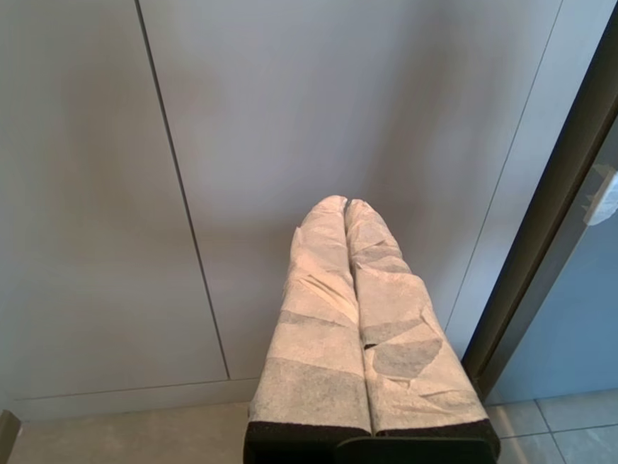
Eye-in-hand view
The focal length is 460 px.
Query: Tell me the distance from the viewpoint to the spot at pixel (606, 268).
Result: The camera is 29.7 inches from the spot at pixel (606, 268).
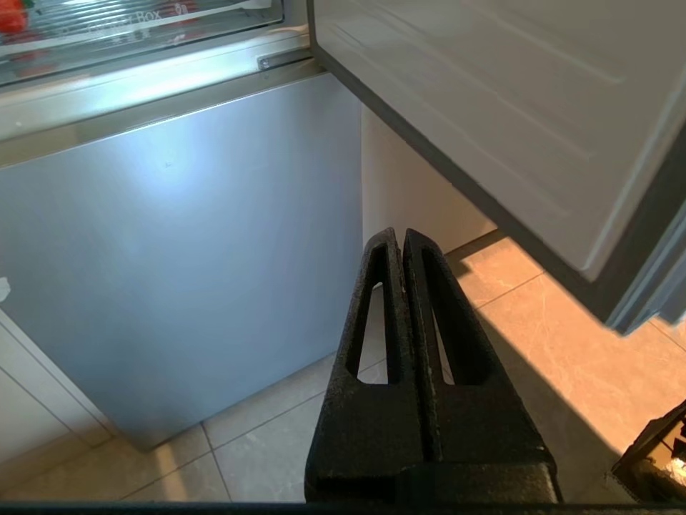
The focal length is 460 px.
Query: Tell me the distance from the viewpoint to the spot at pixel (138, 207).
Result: The camera is 27.4 inches from the spot at pixel (138, 207).
